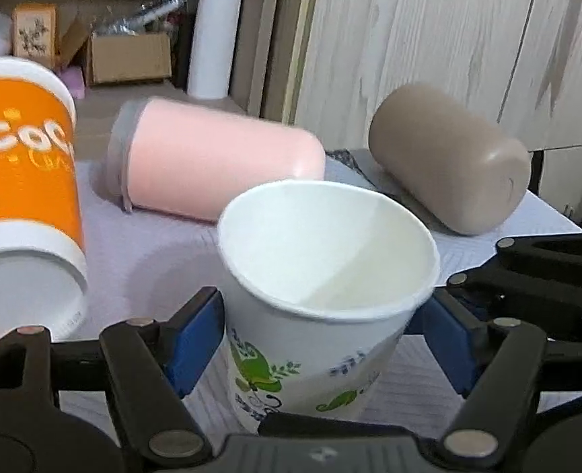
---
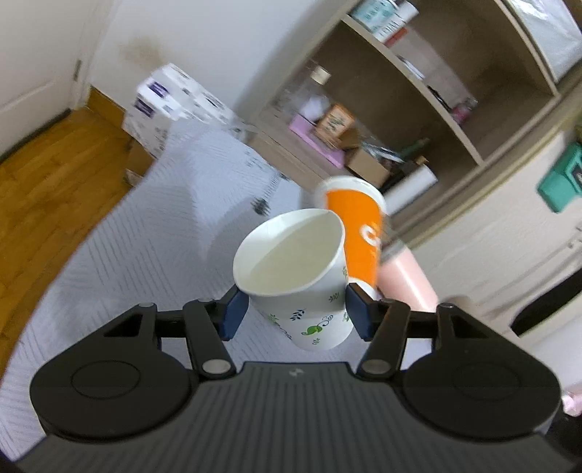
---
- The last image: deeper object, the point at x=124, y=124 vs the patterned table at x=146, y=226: the point at x=124, y=124
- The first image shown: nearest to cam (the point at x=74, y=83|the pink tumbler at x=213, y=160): the pink tumbler at x=213, y=160
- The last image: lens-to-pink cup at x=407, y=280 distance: 327 mm
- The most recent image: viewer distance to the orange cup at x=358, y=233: 265 mm
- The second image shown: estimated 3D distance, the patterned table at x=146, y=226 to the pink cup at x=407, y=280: 306 mm
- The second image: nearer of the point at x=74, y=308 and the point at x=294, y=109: the point at x=74, y=308
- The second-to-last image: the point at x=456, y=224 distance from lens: 322 mm
